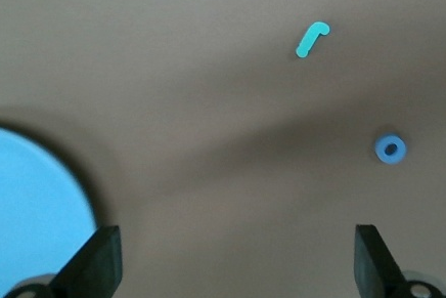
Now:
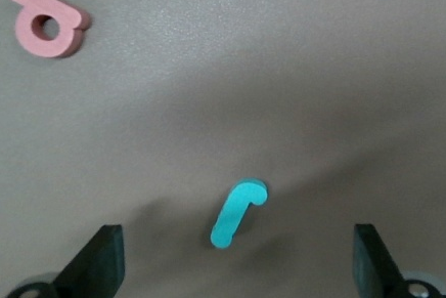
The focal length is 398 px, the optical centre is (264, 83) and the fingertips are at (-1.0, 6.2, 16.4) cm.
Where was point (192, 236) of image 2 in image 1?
[285, 50]
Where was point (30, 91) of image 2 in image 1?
out of view
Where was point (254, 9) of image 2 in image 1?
out of view
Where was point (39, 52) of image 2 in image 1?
out of view
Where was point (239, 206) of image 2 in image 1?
[314, 34]
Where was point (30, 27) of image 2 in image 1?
out of view
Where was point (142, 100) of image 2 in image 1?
out of view
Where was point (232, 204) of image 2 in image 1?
[310, 33]
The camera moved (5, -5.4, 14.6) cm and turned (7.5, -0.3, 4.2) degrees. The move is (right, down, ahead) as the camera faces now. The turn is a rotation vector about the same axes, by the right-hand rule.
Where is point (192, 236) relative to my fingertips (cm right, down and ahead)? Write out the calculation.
In image 1: (285, 50)
Lens distortion: small
With the camera's turn undone = (285, 50) rotated by (-7.5, 0.3, -4.2) degrees = (286, 101)
Shift in y = 101 - 236 = -135 px
Pixels from centre = 101 - 83 = 18 px
Depth = (focal length * move down - pixels from centre * move ahead) / shift = (398 * (-5.4) - 18 * 14.6) / (-135) = (-2149.2 - 262.8) / (-135) = -2412 / (-135) = 17.9 cm
Right of the camera = (x - centre x) * depth / focal length = (192 - 264) * 17.9 / 398 = -3.2 cm
Down from the camera = (y - centre y) * depth / focal length = (236 - 83) * 17.9 / 398 = 6.9 cm
Offset = (right, down, depth) - fingertips = (-3.2, 6.9, 17.9) - (-1.0, 6.2, 16.4) = (-2.2, 0.7, 1.5) cm
Would the fingertips close on that exact spot? maybe
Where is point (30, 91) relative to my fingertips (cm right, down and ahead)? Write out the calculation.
In image 1: out of view, so can't triangulate
Estimated depth ≈ 17.2 cm
Right of the camera = (x - centre x) * depth / focal length = (30 - 264) * 17.2 / 398 = -10.1 cm
Down from the camera = (y - centre y) * depth / focal length = (91 - 83) * 17.2 / 398 = 0.3 cm
Offset = (right, down, depth) - fingertips = (-10.1, 0.3, 17.2) - (-1.0, 6.2, 16.4) = (-9.1, -5.9, 0.8) cm
Would the fingertips close on that exact spot? no
